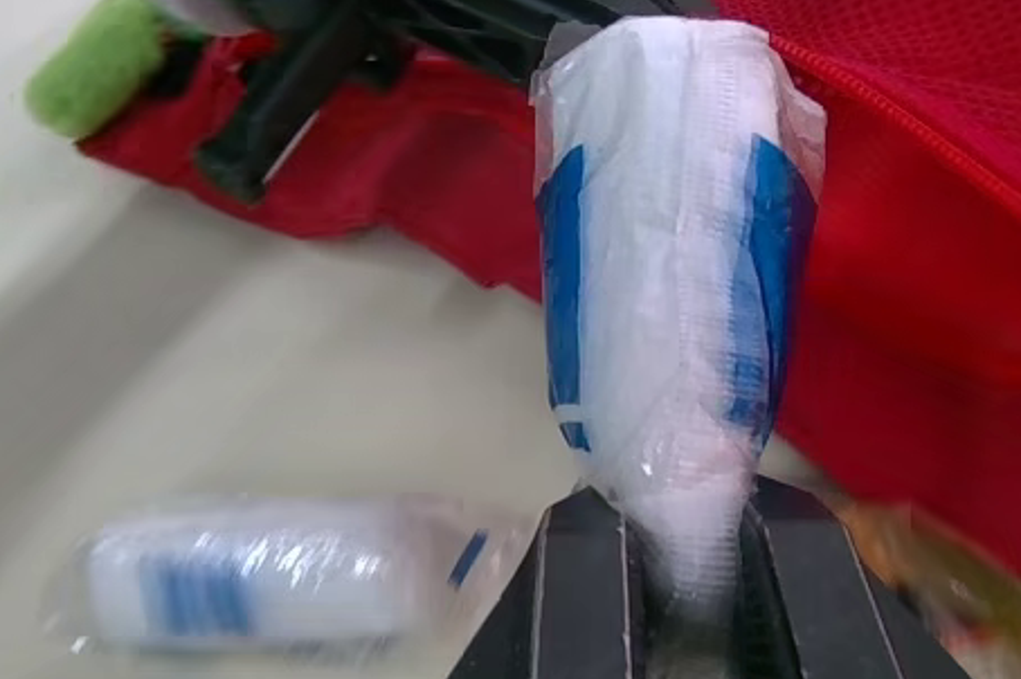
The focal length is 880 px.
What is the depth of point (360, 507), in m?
0.175
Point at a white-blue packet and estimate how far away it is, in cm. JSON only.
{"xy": [671, 255], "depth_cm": 9.1}
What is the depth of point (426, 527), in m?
0.176
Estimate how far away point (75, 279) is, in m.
0.247
